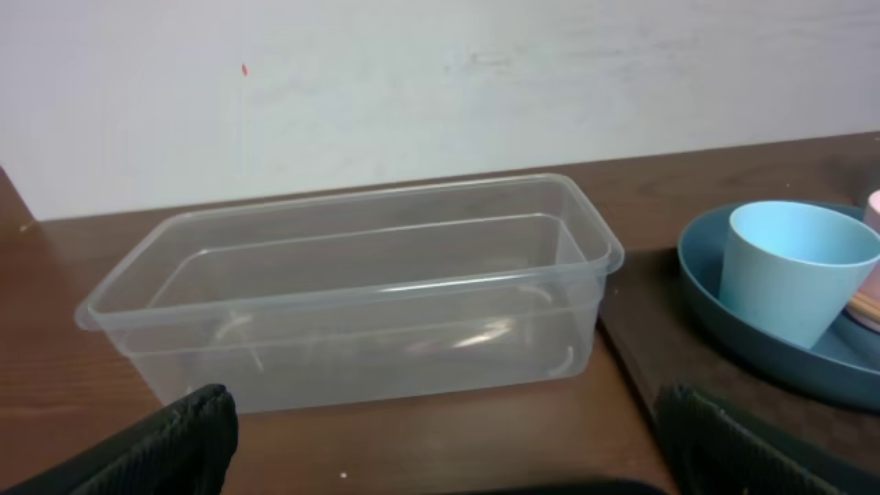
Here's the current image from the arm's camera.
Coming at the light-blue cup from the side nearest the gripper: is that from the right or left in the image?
left

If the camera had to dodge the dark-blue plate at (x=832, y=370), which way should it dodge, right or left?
left

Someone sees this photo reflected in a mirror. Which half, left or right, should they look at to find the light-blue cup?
left

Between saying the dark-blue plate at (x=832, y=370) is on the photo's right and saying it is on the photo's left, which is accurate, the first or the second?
the first

